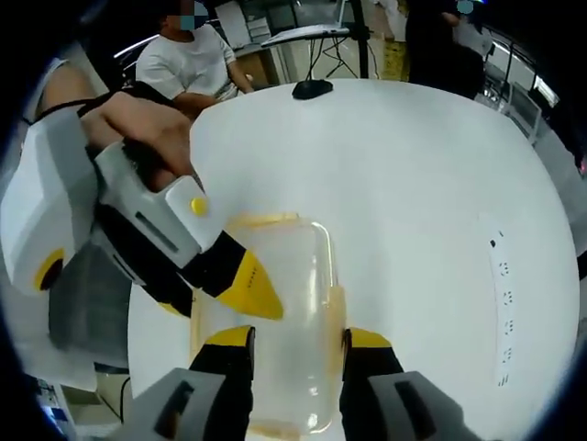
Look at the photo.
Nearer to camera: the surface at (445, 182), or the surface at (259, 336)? The nearer one is the surface at (259, 336).
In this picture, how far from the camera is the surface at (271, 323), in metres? Estimated at 0.193 meters.
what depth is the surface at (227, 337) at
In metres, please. Estimated at 0.085 meters.
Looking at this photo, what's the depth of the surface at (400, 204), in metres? The camera is 0.219 meters from the surface at (400, 204).
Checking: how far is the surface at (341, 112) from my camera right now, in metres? Depth: 0.320 meters.
